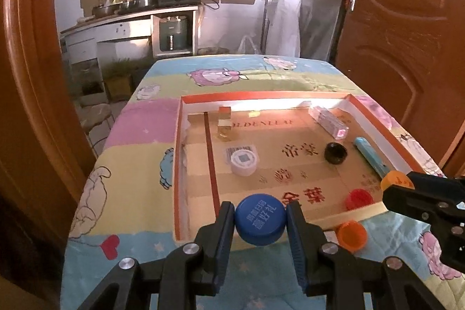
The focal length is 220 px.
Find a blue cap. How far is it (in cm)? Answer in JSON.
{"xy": [260, 217], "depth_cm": 11.4}
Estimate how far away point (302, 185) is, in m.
0.235
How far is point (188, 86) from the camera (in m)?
0.403
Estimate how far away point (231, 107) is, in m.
0.332
